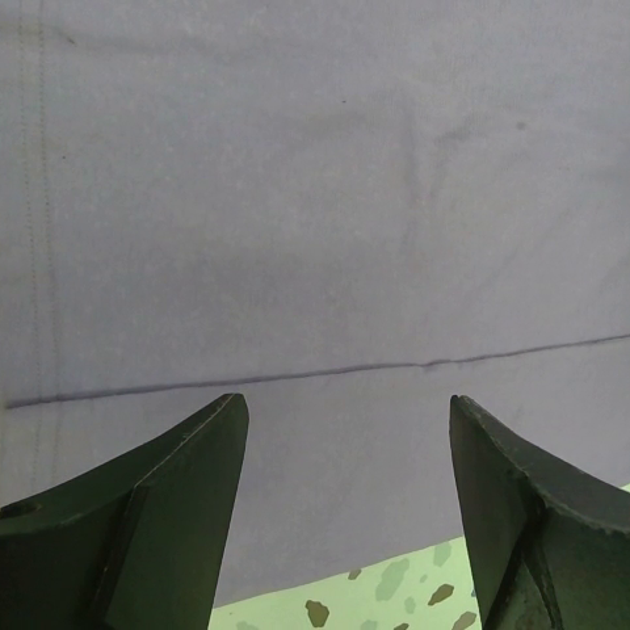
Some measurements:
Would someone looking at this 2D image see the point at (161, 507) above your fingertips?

No.

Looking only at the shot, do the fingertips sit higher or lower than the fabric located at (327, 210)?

In the shot, the fingertips appear lower than the fabric located at (327, 210).

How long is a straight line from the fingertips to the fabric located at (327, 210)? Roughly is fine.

Close to 0.13 m.

